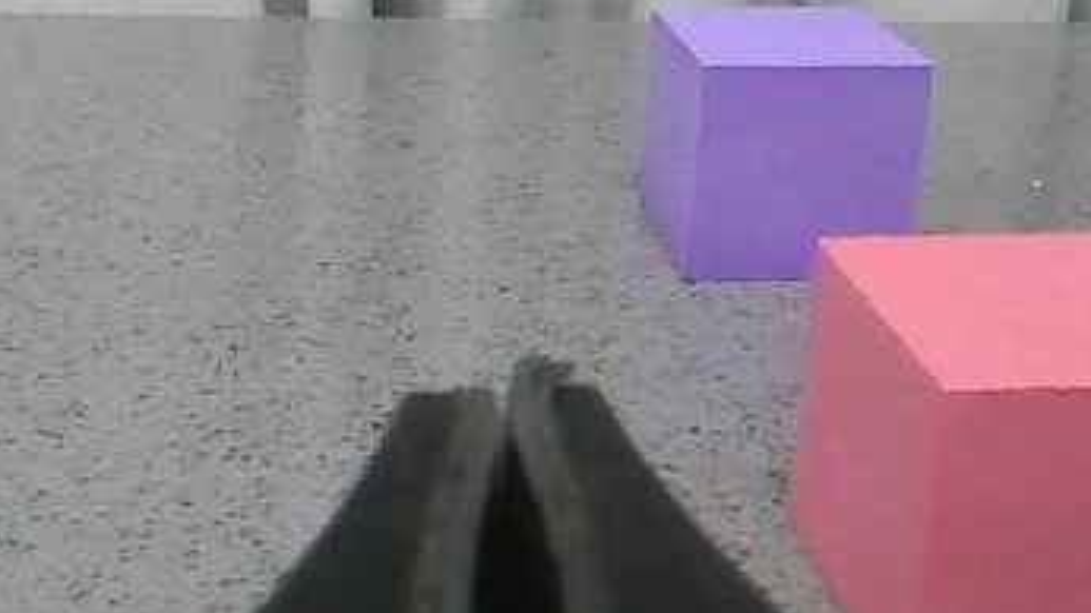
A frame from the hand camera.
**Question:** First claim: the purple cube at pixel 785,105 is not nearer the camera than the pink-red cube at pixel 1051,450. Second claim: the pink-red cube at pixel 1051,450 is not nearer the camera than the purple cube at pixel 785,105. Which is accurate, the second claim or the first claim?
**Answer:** The first claim

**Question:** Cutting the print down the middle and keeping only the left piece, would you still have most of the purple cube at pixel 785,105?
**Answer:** No

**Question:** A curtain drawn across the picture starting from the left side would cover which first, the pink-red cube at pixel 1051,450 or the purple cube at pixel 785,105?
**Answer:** The purple cube

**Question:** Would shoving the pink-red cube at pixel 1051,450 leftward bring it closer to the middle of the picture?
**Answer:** Yes

